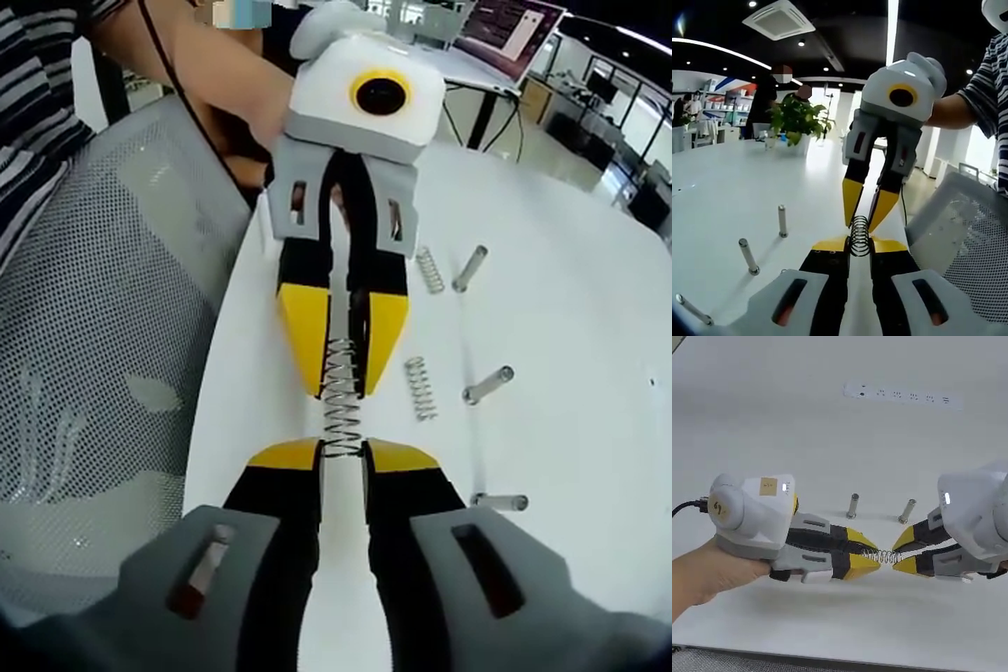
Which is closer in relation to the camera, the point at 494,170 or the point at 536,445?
the point at 536,445

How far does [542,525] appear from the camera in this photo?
0.560ft

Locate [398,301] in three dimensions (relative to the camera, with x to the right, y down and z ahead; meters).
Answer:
(0.029, -0.016, 0.138)

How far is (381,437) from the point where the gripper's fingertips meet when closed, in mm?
89

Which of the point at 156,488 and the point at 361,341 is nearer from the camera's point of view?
the point at 361,341

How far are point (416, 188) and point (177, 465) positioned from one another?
0.44 metres

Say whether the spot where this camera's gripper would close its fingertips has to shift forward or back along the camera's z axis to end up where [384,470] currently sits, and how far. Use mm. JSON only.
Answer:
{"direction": "back", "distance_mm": 38}

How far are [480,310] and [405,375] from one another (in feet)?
0.38

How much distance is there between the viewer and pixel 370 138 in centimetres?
12.8

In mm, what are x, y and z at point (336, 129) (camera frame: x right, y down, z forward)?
(1, -104, 124)

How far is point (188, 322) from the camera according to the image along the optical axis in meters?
0.24

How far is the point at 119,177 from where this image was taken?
157 mm

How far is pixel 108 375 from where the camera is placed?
164 mm

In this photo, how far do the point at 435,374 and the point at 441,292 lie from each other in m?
0.09

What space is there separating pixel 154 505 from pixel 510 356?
0.34 meters

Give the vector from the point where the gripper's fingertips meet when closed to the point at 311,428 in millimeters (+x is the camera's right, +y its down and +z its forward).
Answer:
(-20, 12, 80)

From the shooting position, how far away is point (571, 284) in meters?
0.32

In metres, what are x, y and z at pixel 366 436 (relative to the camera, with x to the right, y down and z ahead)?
(0.022, 0.074, 0.209)

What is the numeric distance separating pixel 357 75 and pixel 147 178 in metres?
0.19

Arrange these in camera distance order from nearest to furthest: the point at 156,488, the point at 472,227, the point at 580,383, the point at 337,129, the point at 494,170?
the point at 337,129
the point at 156,488
the point at 580,383
the point at 472,227
the point at 494,170

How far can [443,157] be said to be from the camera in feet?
1.45

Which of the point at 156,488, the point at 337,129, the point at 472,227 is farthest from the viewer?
the point at 472,227

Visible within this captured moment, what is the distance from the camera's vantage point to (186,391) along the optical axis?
22.9 cm

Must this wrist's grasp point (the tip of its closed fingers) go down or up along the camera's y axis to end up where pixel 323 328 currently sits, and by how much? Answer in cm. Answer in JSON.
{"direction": "up", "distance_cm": 5.9}

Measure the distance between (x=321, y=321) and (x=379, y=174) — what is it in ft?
0.30

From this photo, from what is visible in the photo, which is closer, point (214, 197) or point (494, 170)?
point (214, 197)

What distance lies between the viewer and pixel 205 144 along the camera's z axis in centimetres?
23.5
